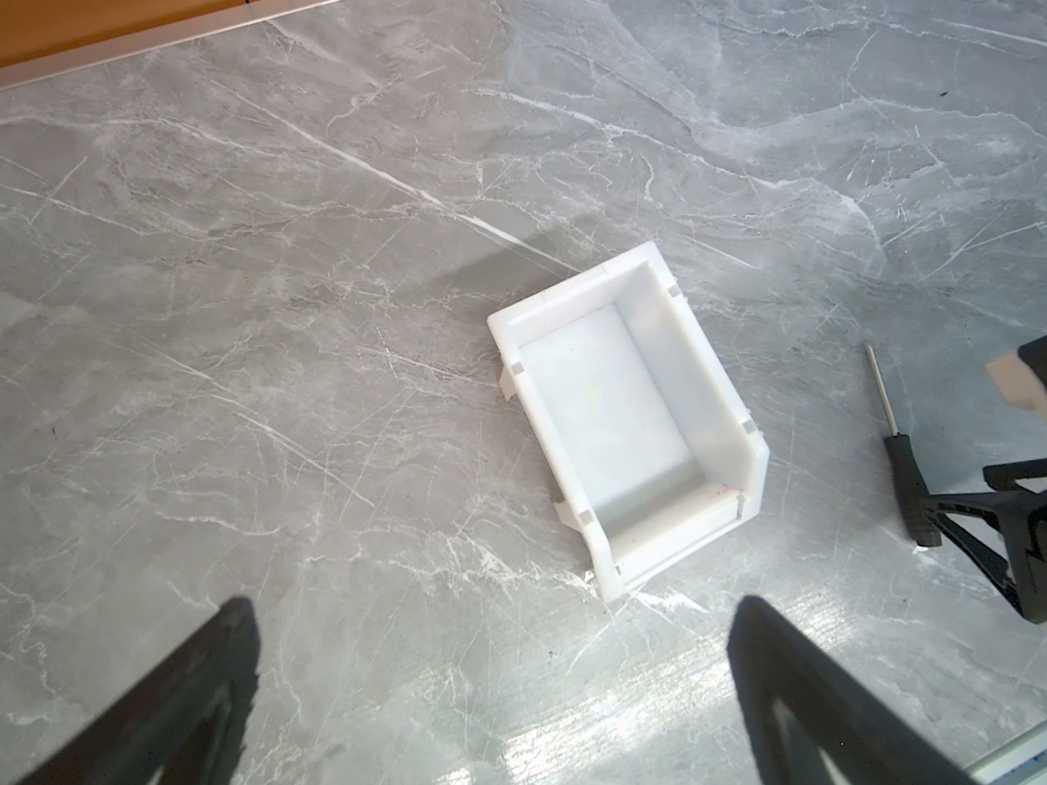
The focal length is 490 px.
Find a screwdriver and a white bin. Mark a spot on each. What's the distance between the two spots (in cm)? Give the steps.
Screwdriver: pixel (906, 476), depth: about 35.8 cm
White bin: pixel (603, 403), depth: about 36.7 cm
Offset in the image plane: about 22.6 cm
Depth offset = 36.7 - 35.8 = 0.9 cm
Distance = sqrt(offset in the image plane^2 + depth offset^2) = sqrt(22.6^2 + 0.9^2) = 22.6 cm
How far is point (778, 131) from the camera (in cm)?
43.7
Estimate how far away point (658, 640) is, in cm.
33.3
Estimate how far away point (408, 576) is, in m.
0.335
